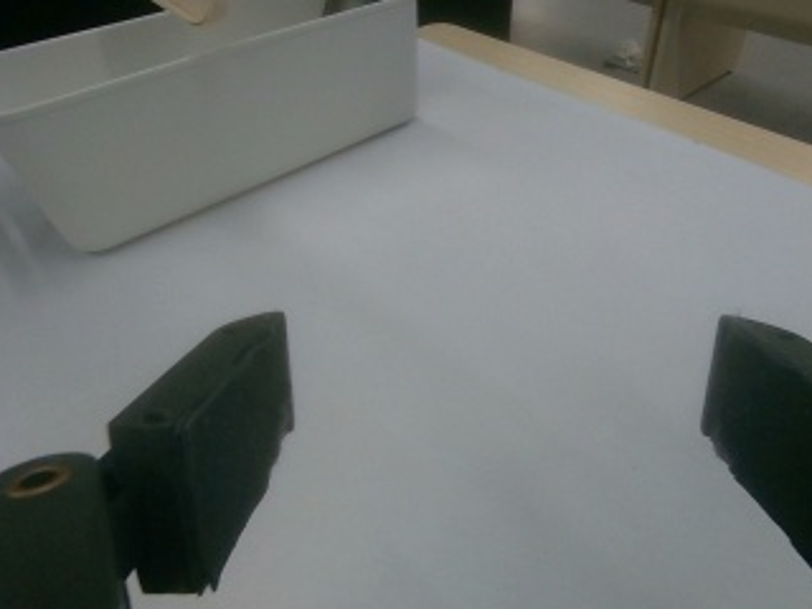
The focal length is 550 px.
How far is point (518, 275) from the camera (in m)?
0.304
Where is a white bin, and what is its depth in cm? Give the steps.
Pixel: (183, 115)
Edges: (7, 163), (414, 37)
Apparent size = sqrt((414 - 7)^2 + (163 - 37)^2) = 426 px
Real size: about 26.0 cm
Depth = focal length * real size / apparent size = 550 * 26.0 / 426 = 33.6 cm
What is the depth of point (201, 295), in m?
0.301
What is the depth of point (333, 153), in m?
0.400
